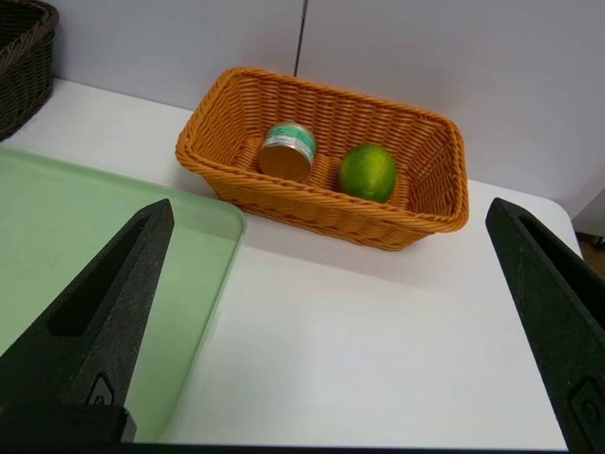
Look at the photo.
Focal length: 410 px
**Which is the closer of the two, pixel column 336, row 128 or pixel column 513, row 436?**
pixel column 513, row 436

**What's the extra depth of pixel column 579, row 105 beyond pixel column 16, row 275?**
approx. 112 millimetres

**Pixel column 401, row 201: how much farther than pixel column 218, row 355?**
approx. 154 millimetres

**Where along the depth axis is pixel column 523, row 147, counting from the camera?**
approx. 540 millimetres

